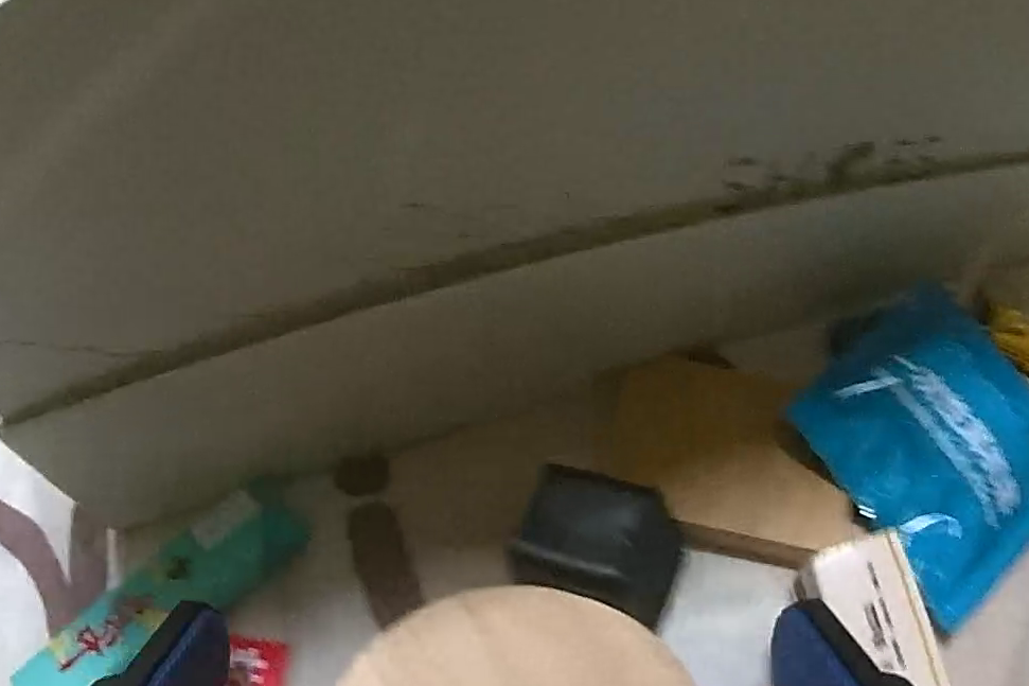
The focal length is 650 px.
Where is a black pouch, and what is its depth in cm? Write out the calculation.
Location: (598, 553)
Edge pixels: (581, 596), (622, 480)
Span in the image = √((622 − 581)² + (596 − 480)²) = 123 px
Physical span ≈ 2.2 cm
Distance = focal length × physical span ÷ span in the image = 650 × 2.2 ÷ 123 = 11.6 cm
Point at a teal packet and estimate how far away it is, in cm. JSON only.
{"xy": [163, 585], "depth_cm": 12.2}
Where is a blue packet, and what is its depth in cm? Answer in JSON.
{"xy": [937, 437], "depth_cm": 11.7}
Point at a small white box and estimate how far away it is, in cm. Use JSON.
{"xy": [884, 617], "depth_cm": 10.3}
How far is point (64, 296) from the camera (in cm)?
8.6
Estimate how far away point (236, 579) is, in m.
0.124
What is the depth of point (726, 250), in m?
0.122
